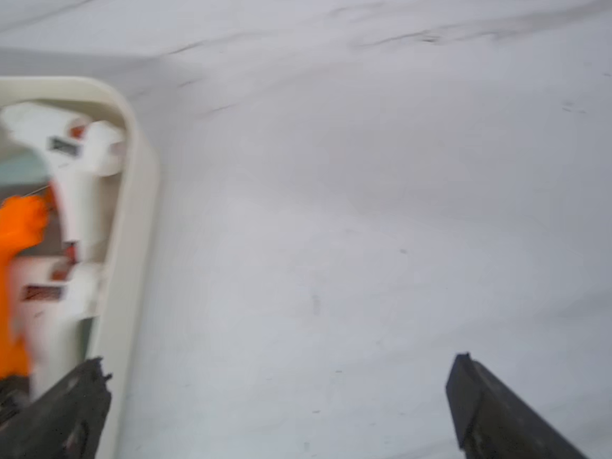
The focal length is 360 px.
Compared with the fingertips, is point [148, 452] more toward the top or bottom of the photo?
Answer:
Bottom.
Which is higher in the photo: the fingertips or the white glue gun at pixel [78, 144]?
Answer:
The white glue gun at pixel [78, 144].
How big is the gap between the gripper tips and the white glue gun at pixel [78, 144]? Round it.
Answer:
Approximately 21 centimetres.
